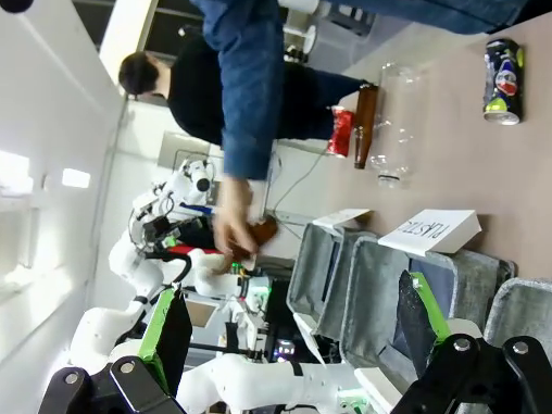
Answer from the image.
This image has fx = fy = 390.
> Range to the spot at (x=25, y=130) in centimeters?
That's 254.5 centimeters.
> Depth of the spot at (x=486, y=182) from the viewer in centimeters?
Maybe 50.5 centimeters.
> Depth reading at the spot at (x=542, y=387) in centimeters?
That's 7.4 centimeters.
